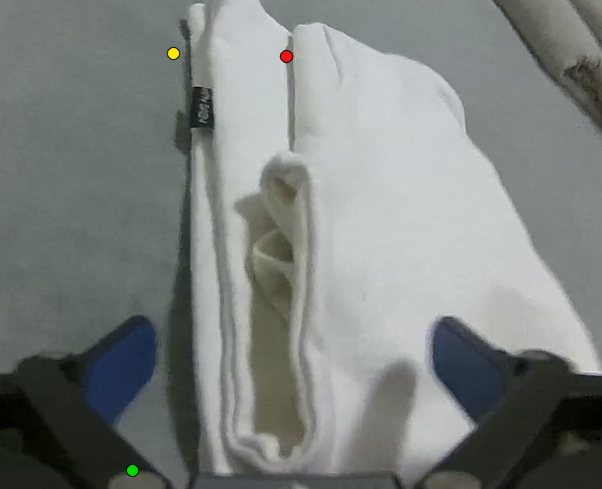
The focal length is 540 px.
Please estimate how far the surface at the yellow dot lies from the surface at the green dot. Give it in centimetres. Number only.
21.0
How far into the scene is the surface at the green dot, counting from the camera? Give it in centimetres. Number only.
6.7
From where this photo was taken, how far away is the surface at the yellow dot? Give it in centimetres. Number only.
23.5
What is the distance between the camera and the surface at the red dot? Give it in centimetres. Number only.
21.8
